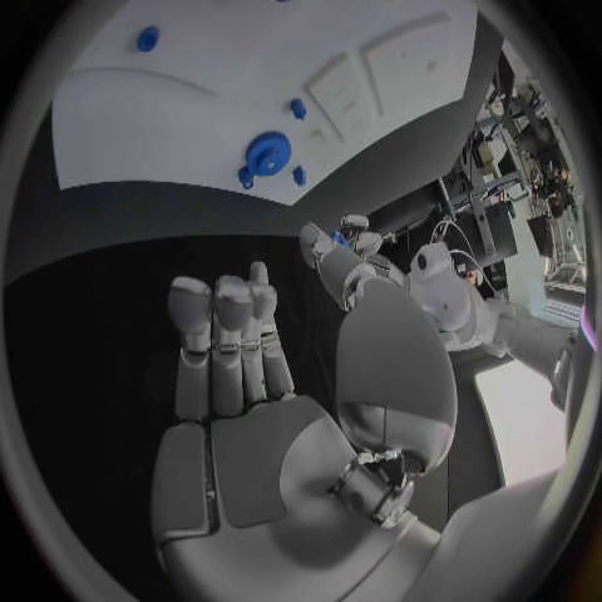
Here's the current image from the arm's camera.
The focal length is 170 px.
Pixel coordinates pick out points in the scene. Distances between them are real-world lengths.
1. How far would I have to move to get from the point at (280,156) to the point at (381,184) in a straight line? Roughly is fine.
About 377 millimetres, straight-line.
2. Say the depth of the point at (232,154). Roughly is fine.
It's roughly 170 millimetres from the lens.
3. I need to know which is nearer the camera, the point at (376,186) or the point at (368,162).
The point at (368,162), by the look of it.
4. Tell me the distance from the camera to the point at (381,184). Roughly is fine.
Depth: 415 millimetres.
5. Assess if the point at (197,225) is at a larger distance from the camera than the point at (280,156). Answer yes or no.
yes
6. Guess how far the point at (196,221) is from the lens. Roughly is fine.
The depth is 268 millimetres.
